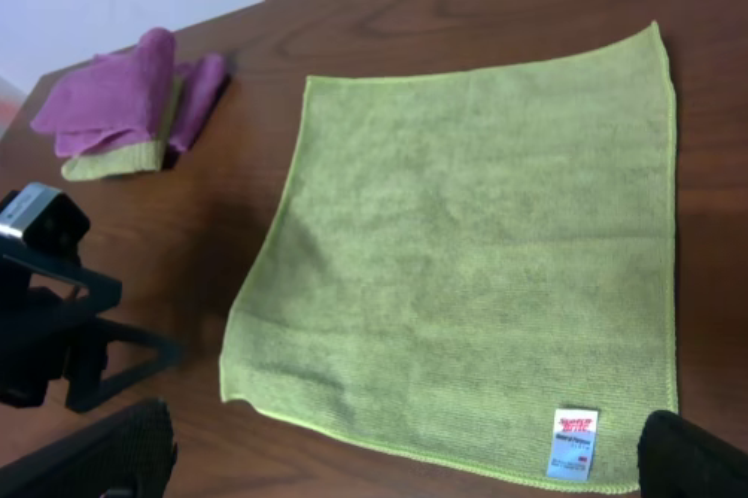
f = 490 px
Which side should I shove the tag @ (x=575, y=422) from, right or left, so it slides out of the frame across the more distant side edge? Return JSON.

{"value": "right"}

If a hand at the photo's centre reaches for the tag @ (x=575, y=422), does it go right or left? Return JSON.

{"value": "right"}

